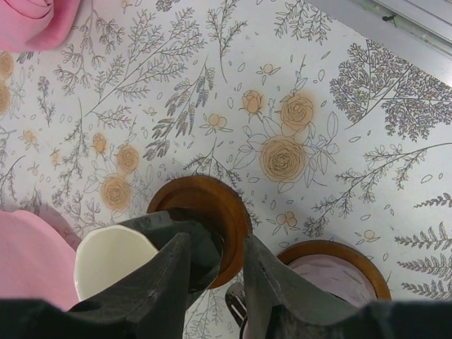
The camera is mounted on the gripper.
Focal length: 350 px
The lateral shift required before the jaws line up with the brown disc near (195, 192) is 0.019 m left.
The gripper's remaining advance to be level with the brown disc near (195, 192) is 0.131 m.
